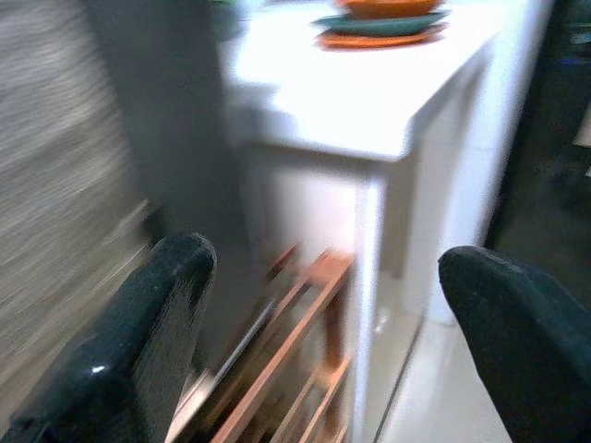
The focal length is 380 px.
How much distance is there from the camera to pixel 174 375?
0.249 feet

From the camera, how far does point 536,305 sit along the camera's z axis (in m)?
0.066

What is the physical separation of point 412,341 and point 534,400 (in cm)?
95.8

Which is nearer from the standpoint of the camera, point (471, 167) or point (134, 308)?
point (134, 308)

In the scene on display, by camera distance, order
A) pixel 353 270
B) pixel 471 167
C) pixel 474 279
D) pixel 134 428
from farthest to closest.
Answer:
pixel 471 167
pixel 353 270
pixel 474 279
pixel 134 428

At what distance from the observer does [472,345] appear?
0.092m

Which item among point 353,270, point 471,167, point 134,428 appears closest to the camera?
point 134,428

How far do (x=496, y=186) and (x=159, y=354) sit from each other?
0.943 m

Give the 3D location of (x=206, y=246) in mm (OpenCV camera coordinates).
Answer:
(-24, 7, 98)

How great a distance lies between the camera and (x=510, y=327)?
0.075 meters

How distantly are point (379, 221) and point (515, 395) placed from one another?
0.324 m

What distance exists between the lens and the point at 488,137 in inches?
31.53

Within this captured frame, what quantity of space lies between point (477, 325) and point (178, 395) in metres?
0.069

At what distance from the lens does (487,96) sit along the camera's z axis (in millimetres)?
772

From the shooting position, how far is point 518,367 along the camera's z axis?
0.074 metres

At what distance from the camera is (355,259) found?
43.1 centimetres

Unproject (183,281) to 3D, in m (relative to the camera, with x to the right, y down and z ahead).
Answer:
(-0.024, 0.013, 0.079)

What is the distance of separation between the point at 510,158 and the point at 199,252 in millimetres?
920

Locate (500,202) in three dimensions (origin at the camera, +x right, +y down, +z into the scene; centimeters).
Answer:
(47.6, -4.3, 88.8)

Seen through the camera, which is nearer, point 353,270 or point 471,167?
point 353,270

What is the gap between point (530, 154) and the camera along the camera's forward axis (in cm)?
83.5

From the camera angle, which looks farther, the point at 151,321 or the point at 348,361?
the point at 348,361

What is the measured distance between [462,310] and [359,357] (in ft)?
1.530
